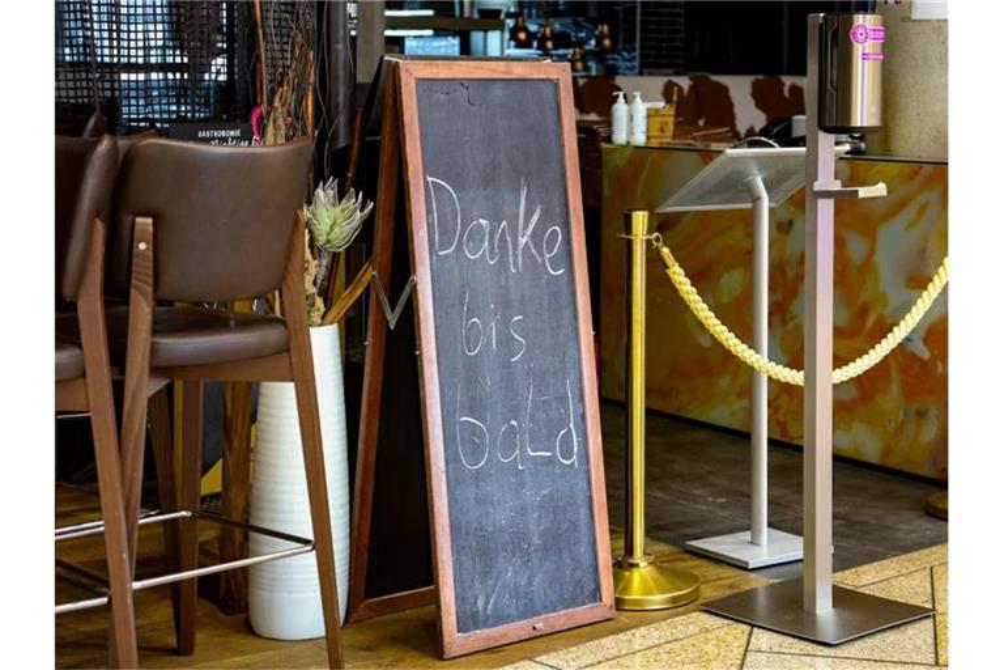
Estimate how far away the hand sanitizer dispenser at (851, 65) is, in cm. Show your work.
Opposite edges: (852, 12), (851, 133)
Physical size ~ 26.1 cm
Size in the image = sqrt((852 - 851)**2 + (133 - 12)**2) = 121 px
Focal length ~ 1480 px
Depth = focal length * physical size / size in the image = 1480 * 26.1 / 121 = 319.2 cm
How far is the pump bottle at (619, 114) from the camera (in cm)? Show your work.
Opposite edges: (620, 90), (620, 145)
Physical size ~ 22.0 cm
Size in the image = 145 - 90 = 55 px
Depth = focal length * physical size / size in the image = 1480 * 22.0 / 55 = 592.0 cm
